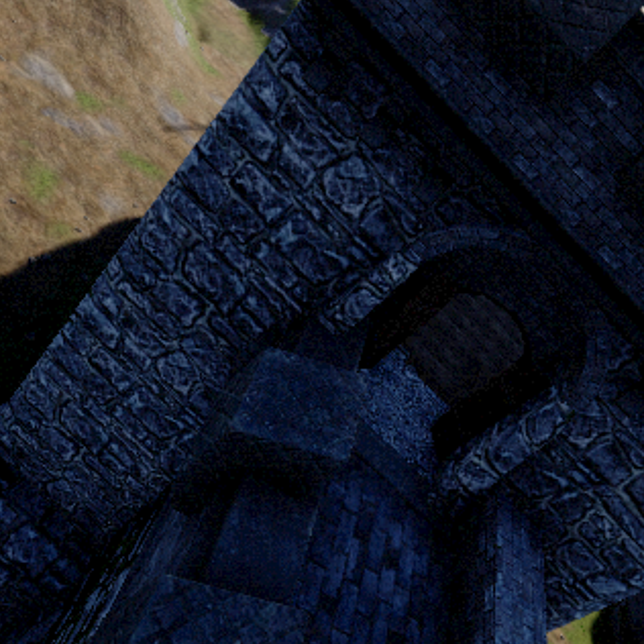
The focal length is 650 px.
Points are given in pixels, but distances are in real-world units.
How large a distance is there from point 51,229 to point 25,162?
9.08 feet

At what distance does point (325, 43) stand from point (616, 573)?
895 centimetres

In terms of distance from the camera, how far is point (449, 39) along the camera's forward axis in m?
6.99

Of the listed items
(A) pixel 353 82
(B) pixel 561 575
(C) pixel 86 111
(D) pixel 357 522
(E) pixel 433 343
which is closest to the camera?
(A) pixel 353 82

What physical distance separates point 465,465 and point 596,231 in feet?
14.9

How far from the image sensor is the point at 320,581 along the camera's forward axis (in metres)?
8.78

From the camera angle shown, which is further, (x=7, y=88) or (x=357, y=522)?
(x=7, y=88)

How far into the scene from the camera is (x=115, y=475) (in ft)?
46.2

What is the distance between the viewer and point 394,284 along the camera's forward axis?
9126mm

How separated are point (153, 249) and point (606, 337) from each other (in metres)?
7.07

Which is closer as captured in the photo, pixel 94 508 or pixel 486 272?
pixel 486 272

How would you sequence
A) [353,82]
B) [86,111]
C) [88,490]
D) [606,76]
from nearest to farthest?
1. [606,76]
2. [353,82]
3. [88,490]
4. [86,111]

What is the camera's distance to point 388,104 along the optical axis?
7787mm

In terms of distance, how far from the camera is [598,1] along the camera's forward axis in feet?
18.7

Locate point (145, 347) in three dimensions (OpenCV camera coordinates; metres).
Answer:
(-2.90, 0.37, 12.05)

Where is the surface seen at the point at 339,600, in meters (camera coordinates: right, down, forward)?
(0.30, 3.54, 8.79)

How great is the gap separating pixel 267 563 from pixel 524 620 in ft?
13.3

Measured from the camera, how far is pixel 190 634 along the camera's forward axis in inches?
228

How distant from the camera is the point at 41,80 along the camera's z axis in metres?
25.6

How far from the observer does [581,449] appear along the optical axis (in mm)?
9216

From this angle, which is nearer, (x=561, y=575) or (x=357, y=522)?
(x=357, y=522)

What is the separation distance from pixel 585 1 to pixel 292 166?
4.57 metres

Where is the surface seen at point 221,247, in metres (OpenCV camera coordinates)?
(-1.45, -1.18, 10.35)
